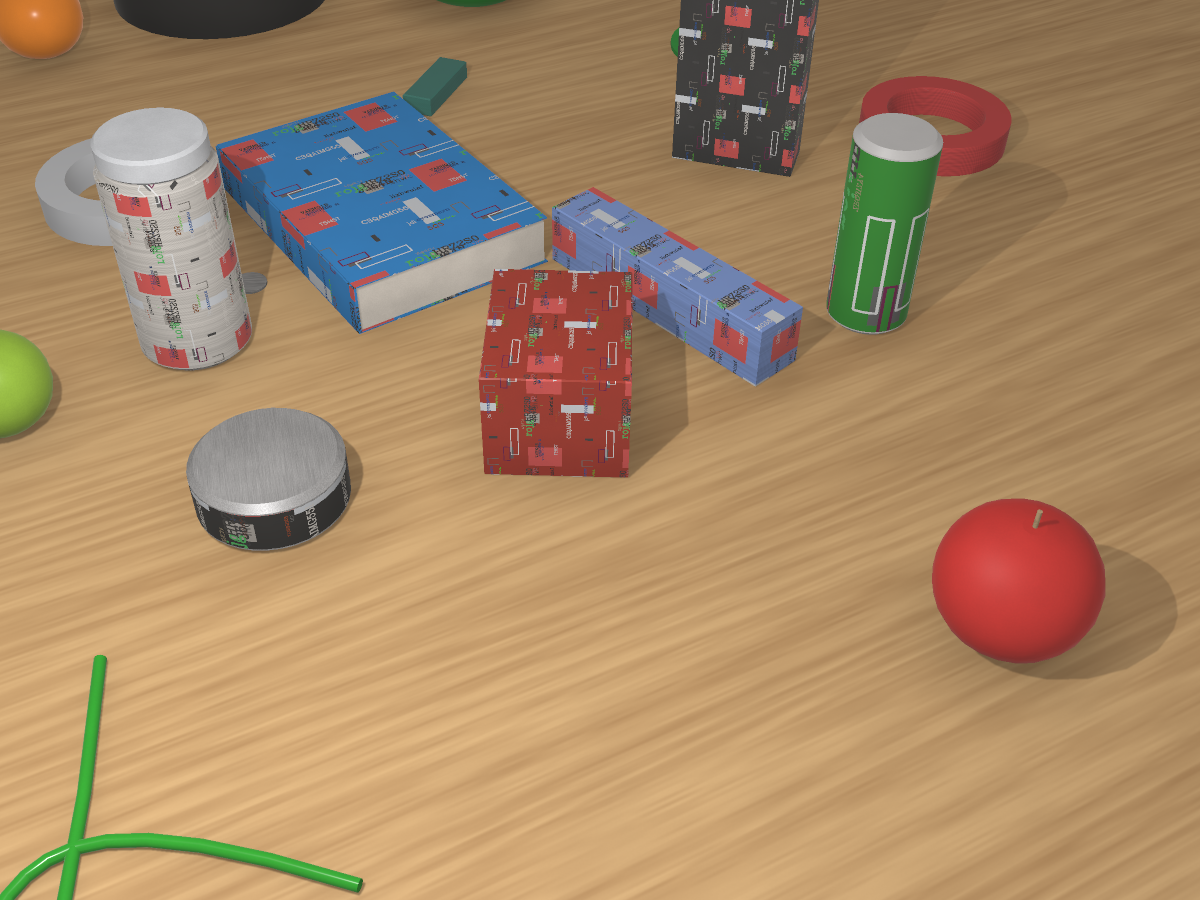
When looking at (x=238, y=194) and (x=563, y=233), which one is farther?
(x=238, y=194)

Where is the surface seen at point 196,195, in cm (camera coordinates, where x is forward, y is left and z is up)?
(75.6, 22.7, 14.3)

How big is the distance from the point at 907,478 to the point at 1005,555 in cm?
14.5

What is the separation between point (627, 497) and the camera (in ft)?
2.477

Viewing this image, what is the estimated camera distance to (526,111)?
1080 mm

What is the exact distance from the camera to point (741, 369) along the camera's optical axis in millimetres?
830

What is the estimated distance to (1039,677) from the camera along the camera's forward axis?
2.183 feet

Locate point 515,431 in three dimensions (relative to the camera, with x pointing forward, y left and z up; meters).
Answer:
(0.744, 0.047, 0.010)

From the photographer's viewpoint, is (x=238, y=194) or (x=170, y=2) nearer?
(x=238, y=194)

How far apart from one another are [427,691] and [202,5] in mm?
745

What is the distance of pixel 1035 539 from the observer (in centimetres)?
63.1

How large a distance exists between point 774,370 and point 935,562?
208 millimetres

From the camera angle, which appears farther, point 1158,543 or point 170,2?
point 170,2

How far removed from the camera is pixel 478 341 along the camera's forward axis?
2.815ft

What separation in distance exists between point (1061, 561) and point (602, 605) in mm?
227

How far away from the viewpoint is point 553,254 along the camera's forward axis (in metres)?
0.922

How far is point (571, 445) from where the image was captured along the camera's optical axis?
750 millimetres
